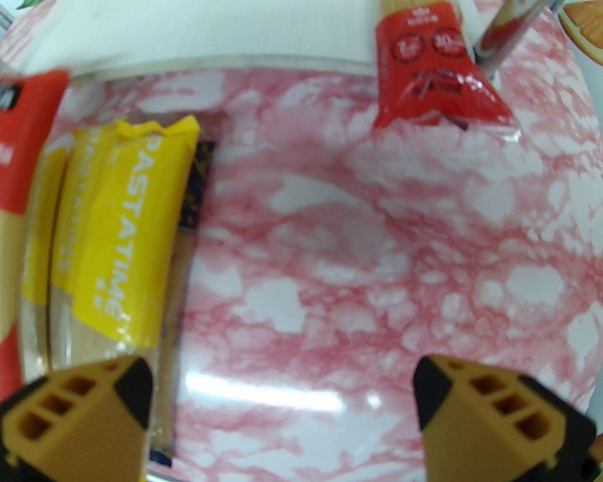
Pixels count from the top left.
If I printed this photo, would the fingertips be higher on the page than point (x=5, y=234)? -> No.
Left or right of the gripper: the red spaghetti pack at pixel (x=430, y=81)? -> Right.
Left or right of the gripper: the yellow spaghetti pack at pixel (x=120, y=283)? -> Left.
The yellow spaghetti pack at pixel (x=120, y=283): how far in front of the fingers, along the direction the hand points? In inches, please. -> Approximately 3.5in.
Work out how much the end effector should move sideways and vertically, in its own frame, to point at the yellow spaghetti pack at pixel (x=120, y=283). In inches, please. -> Left by 4.3in and down by 1.3in.
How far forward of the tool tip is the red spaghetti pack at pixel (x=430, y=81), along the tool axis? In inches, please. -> Approximately 3.8in.
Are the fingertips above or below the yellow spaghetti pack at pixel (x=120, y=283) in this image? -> Below.
